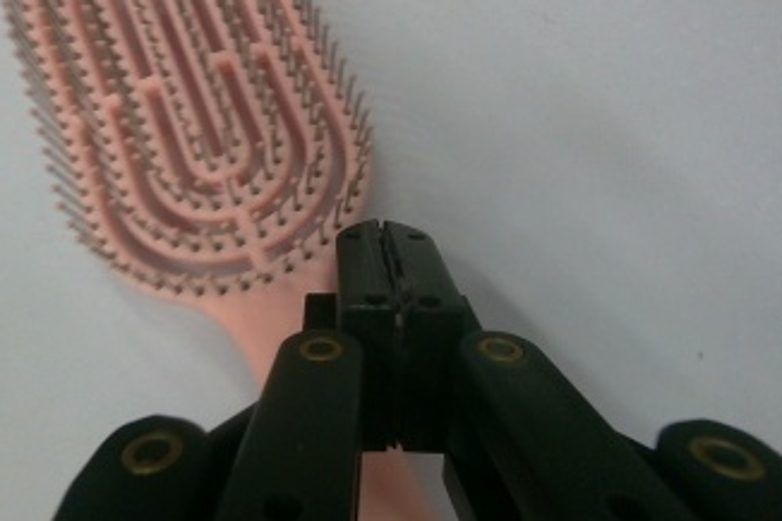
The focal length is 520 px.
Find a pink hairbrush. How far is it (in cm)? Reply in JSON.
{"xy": [200, 114], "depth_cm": 10.7}
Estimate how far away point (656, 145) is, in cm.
13.8
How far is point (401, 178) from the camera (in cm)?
13.4
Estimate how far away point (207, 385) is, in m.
0.121
